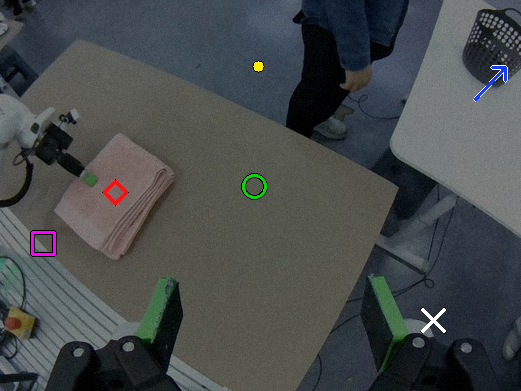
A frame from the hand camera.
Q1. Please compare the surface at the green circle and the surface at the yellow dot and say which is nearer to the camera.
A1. surface at the green circle

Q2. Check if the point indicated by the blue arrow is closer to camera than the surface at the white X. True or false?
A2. True.

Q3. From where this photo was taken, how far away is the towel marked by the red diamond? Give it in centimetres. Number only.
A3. 69.3

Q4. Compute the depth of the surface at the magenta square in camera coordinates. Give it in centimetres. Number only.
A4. 70.5

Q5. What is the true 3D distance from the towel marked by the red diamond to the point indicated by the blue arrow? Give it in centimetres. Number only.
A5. 119.2

